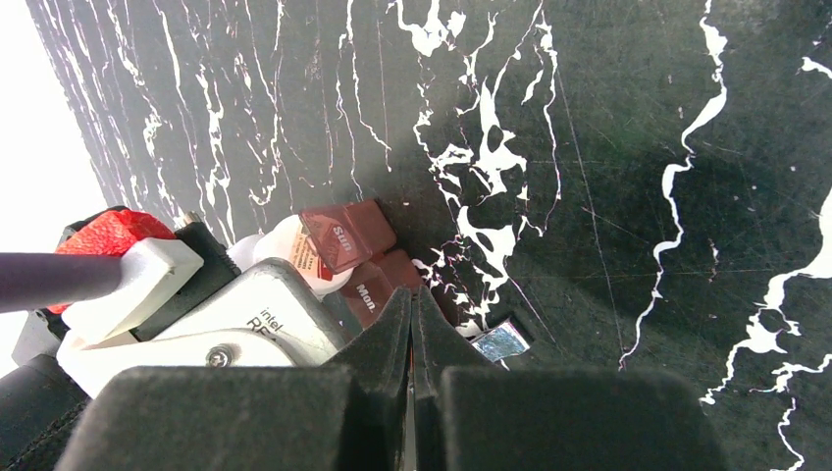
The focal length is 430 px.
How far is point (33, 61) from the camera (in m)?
0.511
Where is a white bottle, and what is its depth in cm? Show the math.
Position in the image: (285, 244)
Opposite edges: (269, 233), (331, 292)
Size in the image = √((331 - 269)² + (292 - 233)²) = 86 px
Physical size ≈ 3.8 cm
Depth = focal length · physical size / size in the image = 430 · 3.8 / 86 = 19.0 cm
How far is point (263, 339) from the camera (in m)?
0.091
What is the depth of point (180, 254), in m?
0.077
